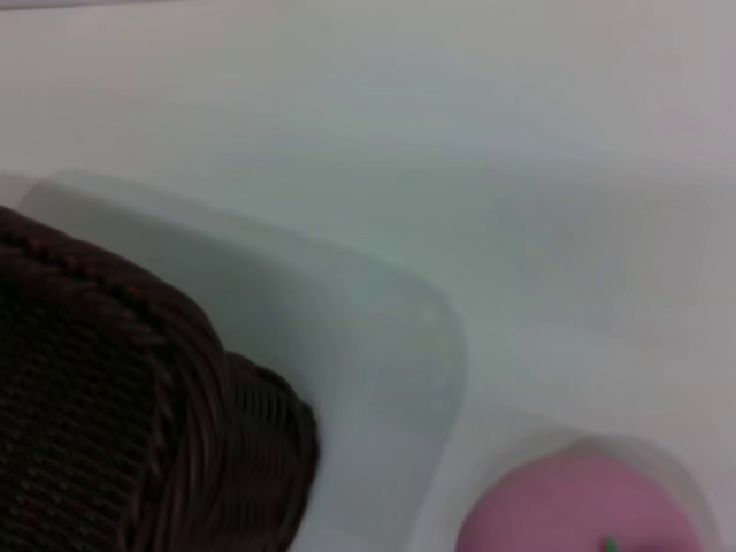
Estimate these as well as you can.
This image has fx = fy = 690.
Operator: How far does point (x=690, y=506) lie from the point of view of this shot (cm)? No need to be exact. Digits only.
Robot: 23
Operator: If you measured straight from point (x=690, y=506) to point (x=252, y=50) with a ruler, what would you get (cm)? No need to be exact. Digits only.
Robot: 30
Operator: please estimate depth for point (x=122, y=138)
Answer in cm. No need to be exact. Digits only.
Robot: 40
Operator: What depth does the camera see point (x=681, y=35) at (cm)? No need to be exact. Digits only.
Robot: 28
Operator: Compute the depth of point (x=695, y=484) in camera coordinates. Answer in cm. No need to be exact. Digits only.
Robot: 23
